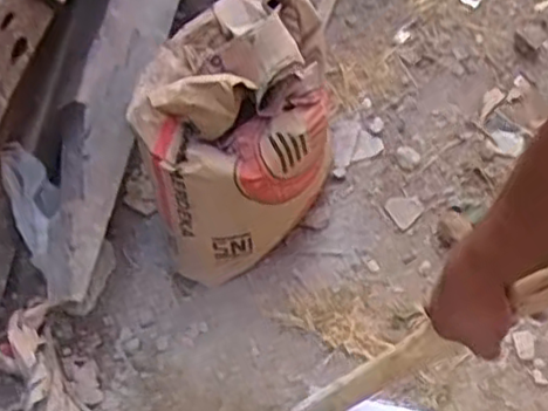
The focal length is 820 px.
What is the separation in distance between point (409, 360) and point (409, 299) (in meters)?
0.54

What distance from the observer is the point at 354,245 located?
1.40 meters

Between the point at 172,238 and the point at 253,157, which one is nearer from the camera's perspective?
the point at 253,157

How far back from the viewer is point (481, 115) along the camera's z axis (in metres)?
1.55

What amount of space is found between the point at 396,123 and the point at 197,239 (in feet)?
1.59

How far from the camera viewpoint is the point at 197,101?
1.15 metres

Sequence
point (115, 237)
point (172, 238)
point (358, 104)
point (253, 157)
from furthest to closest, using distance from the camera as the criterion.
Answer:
1. point (358, 104)
2. point (115, 237)
3. point (172, 238)
4. point (253, 157)

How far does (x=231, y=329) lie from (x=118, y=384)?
194 millimetres

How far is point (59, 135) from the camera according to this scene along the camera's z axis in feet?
4.57

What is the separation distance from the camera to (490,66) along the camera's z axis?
1.63 m

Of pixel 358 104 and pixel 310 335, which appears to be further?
pixel 358 104

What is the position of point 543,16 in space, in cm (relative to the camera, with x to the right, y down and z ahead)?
(55.2, -38.5, 168.8)

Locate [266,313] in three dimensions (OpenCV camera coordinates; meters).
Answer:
(-0.012, 0.174, 1.320)

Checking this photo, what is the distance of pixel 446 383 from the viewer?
1.25m

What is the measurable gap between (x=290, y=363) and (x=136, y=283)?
29.2 cm

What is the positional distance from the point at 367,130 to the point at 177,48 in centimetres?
44.0

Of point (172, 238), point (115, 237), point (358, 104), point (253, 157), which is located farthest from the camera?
point (358, 104)

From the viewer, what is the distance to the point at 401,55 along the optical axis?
1635 mm

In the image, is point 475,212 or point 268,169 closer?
point 268,169

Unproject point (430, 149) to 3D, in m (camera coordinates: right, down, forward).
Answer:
(0.287, -0.103, 1.506)

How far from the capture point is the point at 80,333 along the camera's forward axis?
130.5 cm

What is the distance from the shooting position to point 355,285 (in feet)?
4.42

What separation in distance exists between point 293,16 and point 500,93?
62.0 cm
